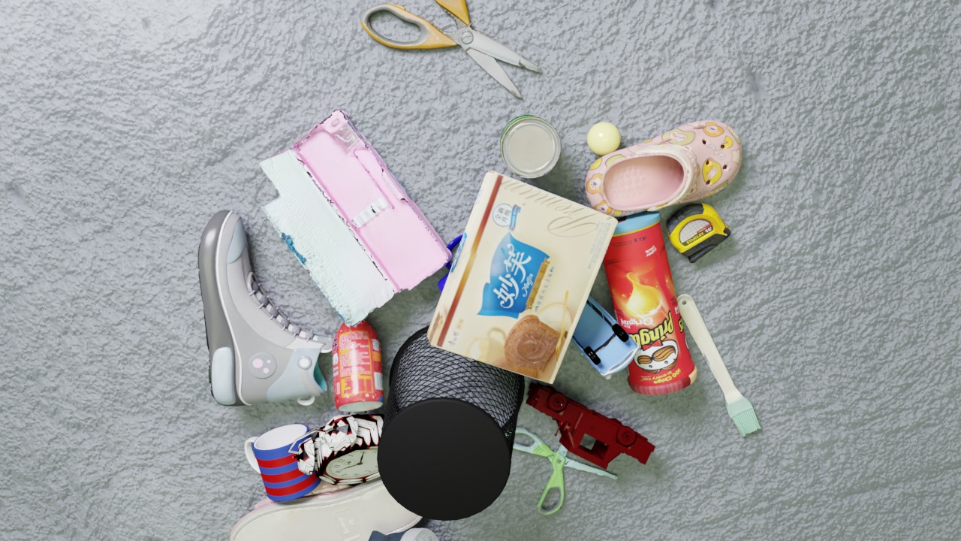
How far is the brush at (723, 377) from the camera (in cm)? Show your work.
Edge pixels: (682, 294), (751, 433)
Actual span across the line of sight ~ 20.5 cm
Apparent span = sqrt((751 - 682)**2 + (433 - 294)**2) = 155 px
Focal length ~ 690 px
Depth = focal length * actual span / apparent span = 690 * 20.5 / 155 = 91.3 cm
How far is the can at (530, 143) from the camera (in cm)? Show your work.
Edge pixels: (530, 114), (530, 178)
Actual span across the line of sight ~ 7.4 cm
Apparent span = 178 - 114 = 64 px
Depth = focal length * actual span / apparent span = 690 * 7.4 / 64 = 79.8 cm
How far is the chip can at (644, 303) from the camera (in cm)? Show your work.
Edge pixels: (624, 218), (666, 394)
Actual span across the line of sight ~ 22.5 cm
Apparent span = sqrt((666 - 624)**2 + (394 - 218)**2) = 181 px
Depth = focal length * actual span / apparent span = 690 * 22.5 / 181 = 85.8 cm
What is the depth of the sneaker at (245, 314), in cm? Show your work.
Edge pixels: (229, 210), (249, 405)
Actual span across the line of sight ~ 25.1 cm
Apparent span = sqrt((249 - 229)**2 + (405 - 210)**2) = 196 px
Depth = focal length * actual span / apparent span = 690 * 25.1 / 196 = 88.4 cm
